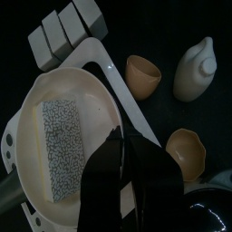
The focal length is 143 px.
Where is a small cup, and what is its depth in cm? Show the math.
Location: (142, 75)
Opposite edges: (130, 89), (149, 61)
Size in pixels = √((149 - 130)² + (89 - 61)²) = 34 px
Actual size ≈ 4.5 cm
Depth = focal length × actual size / size in pixels = 143 × 4.5 / 34 = 18.9 cm
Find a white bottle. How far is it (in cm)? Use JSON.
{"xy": [197, 66], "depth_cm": 14.3}
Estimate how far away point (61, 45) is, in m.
0.207
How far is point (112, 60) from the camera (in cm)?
23.2
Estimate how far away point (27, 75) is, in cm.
25.7
